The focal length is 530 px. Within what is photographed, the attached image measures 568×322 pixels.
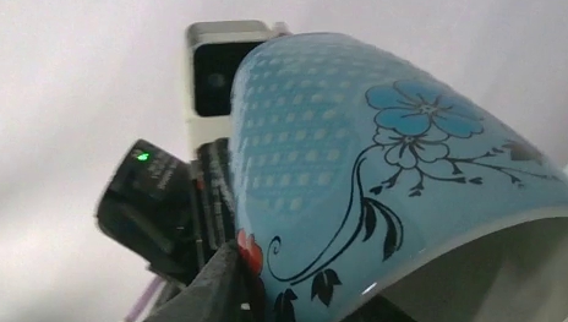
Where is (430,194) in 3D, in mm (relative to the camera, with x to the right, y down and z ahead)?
(28, 6, 100)

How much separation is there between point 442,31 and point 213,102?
0.630 m

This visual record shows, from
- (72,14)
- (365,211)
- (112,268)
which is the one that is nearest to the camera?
(365,211)

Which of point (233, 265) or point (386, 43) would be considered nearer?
point (233, 265)

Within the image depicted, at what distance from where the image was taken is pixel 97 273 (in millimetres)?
850

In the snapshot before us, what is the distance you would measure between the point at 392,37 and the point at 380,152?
0.733m

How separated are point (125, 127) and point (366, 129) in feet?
2.439

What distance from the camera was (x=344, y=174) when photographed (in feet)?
0.364

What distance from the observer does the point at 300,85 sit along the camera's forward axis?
0.138 meters

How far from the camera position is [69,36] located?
0.785 m

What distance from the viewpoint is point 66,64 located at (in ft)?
2.597

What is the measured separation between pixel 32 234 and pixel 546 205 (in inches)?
34.24

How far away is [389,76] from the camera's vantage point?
0.443 ft

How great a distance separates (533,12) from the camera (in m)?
0.807

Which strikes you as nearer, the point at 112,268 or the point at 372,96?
the point at 372,96

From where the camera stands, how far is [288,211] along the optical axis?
0.117 meters

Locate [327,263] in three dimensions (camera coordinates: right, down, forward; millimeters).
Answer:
(9, 20, 103)

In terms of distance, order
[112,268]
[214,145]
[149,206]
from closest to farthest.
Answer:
[214,145], [149,206], [112,268]

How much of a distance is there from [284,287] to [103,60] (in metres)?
0.754

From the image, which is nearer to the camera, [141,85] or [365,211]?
[365,211]

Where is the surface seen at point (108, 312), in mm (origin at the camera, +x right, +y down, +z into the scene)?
(-292, 252, 863)

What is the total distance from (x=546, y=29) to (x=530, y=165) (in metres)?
0.813

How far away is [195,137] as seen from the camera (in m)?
0.265
